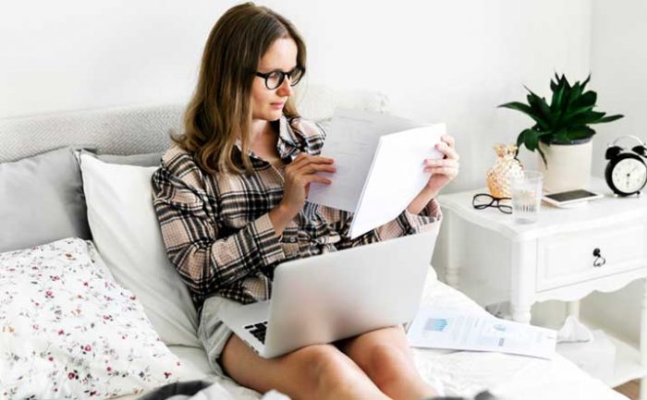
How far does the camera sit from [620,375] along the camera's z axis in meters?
2.33

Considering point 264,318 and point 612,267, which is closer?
point 264,318

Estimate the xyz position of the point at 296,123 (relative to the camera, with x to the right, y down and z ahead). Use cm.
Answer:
(-6, -17, 189)

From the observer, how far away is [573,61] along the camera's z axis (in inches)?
102

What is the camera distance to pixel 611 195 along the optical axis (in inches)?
89.5

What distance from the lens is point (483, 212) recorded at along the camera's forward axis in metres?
2.20

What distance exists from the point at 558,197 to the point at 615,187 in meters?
0.17

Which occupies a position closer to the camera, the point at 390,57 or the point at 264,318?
the point at 264,318

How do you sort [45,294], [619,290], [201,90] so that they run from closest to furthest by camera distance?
1. [45,294]
2. [201,90]
3. [619,290]

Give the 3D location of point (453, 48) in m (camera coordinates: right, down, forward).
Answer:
(0.38, -0.44, 2.41)

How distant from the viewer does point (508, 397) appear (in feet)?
4.72

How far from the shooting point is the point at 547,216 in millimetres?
2119

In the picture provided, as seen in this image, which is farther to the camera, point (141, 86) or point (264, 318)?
point (141, 86)

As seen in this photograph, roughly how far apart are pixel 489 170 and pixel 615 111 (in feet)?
1.65

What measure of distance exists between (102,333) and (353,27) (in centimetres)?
119

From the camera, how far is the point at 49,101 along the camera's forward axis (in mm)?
1946

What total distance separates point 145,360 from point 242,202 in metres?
0.44

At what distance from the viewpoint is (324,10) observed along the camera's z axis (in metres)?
2.22

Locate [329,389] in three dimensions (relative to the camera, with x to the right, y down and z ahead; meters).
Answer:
(0.01, 0.32, 1.39)

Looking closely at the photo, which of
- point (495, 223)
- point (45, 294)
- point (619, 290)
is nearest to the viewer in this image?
point (45, 294)

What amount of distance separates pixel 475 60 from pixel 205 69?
38.6 inches

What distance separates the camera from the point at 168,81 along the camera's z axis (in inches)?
81.9

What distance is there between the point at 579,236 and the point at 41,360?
137 centimetres
